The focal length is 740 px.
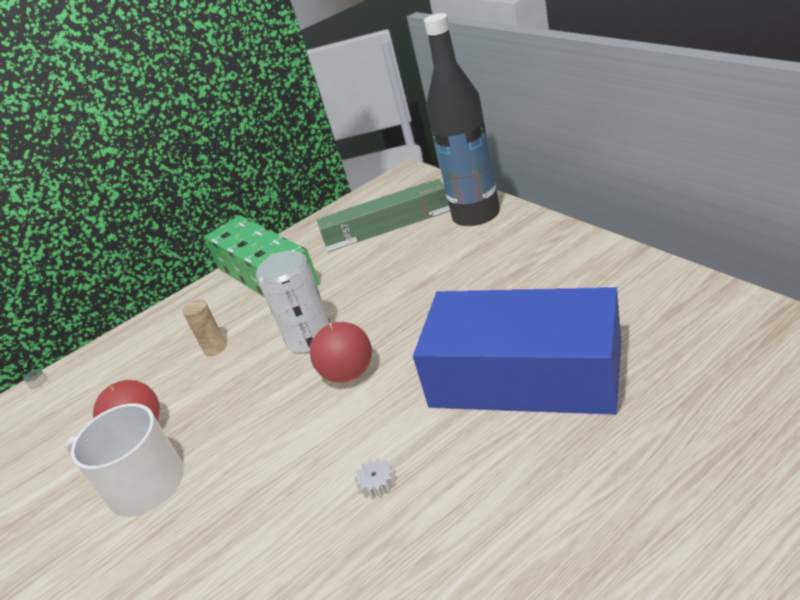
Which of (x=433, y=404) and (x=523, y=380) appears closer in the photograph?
(x=523, y=380)

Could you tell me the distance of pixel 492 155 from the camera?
4.142 ft

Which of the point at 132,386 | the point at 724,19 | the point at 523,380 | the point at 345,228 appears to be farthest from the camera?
the point at 724,19

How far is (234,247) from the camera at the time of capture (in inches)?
43.33

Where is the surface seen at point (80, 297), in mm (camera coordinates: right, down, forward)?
(-596, -5, 1378)

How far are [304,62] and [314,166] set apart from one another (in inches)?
8.47

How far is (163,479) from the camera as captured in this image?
2.645 feet

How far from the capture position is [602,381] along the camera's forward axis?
2.411ft

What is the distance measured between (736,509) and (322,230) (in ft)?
2.288

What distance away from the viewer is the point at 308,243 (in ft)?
3.900

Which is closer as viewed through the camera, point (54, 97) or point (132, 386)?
point (132, 386)

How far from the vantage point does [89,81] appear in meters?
1.253

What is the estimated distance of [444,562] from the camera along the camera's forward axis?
672 millimetres

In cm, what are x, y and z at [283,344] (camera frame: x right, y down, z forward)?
(-15.6, 6.0, 99.1)

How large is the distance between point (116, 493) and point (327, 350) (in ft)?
0.892

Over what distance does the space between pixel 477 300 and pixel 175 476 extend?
1.281 feet

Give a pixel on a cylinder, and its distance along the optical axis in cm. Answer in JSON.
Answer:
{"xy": [204, 327], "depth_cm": 98.0}

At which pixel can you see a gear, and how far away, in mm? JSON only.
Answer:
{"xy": [375, 478], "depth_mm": 750}

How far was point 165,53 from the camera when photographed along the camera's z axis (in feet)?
4.299
